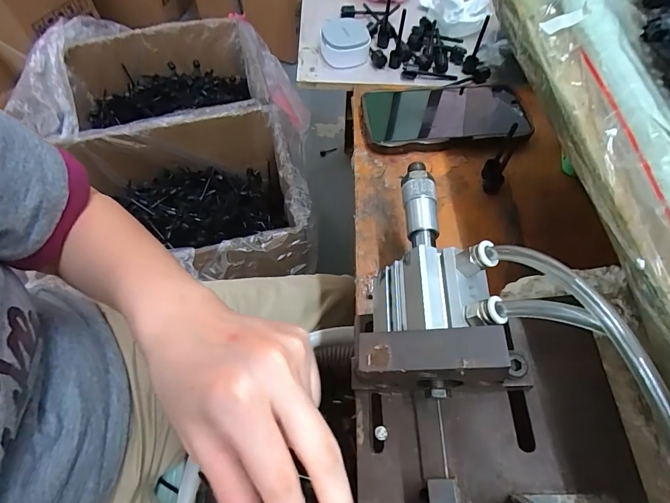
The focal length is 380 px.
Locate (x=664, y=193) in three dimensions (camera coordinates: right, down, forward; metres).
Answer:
(0.150, -0.026, 0.172)

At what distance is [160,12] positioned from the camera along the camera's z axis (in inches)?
58.46

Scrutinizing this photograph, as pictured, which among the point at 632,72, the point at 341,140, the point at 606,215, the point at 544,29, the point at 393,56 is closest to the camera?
the point at 606,215

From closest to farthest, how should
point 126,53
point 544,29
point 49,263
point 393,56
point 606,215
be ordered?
point 606,215
point 544,29
point 49,263
point 393,56
point 126,53

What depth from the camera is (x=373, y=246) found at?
32.7 centimetres

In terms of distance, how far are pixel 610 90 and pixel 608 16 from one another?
6.2 centimetres

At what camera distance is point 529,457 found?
211 millimetres

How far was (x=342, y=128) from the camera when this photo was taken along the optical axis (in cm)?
135.0

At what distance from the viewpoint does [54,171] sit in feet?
0.86

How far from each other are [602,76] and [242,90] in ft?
3.23

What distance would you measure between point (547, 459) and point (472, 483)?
0.140 ft

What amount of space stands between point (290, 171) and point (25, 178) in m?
0.49

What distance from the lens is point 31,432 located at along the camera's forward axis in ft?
0.89

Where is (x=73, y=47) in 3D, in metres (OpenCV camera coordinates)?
(-0.617, -0.480, 0.902)

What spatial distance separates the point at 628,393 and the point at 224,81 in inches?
42.59

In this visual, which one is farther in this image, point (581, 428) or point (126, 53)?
point (126, 53)

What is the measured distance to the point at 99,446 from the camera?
0.32 meters

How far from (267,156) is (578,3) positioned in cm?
67.1

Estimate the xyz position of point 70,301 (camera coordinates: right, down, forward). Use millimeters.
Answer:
(-271, 51, 394)

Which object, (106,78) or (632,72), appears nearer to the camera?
(632,72)

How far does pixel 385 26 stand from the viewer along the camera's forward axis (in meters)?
0.45

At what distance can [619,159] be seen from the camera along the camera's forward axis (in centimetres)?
19.1

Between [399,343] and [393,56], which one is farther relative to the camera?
[393,56]
